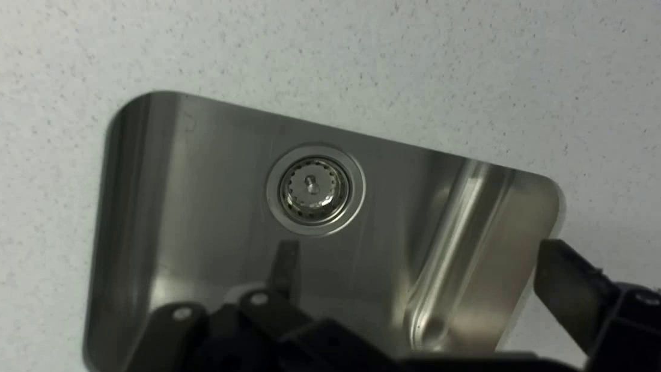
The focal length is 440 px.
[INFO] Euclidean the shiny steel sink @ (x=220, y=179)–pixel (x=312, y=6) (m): 0.253
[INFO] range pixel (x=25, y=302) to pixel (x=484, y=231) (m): 0.453
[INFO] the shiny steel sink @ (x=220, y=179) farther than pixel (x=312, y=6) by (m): 0.198
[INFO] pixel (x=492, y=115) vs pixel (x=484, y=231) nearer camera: pixel (x=492, y=115)
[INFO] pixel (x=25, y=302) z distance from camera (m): 0.337
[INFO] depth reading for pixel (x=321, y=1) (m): 0.298
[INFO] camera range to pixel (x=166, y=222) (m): 0.496
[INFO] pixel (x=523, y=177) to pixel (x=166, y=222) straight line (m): 0.381
